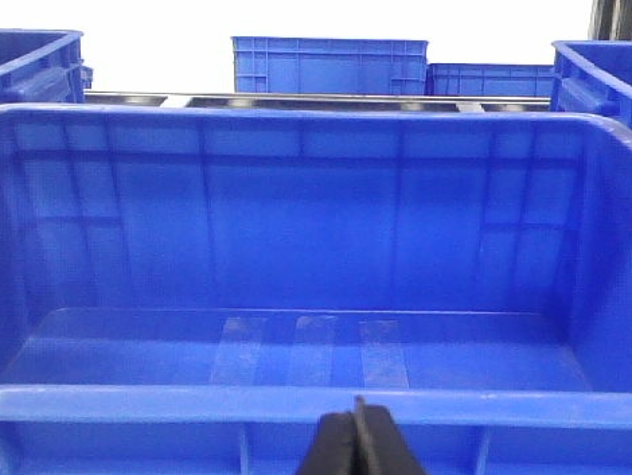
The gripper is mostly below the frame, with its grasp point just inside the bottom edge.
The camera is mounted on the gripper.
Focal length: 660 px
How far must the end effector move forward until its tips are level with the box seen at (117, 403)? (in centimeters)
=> 5.5 centimeters
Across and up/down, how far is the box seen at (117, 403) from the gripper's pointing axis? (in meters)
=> 0.062 meters to the left, then 0.021 meters down
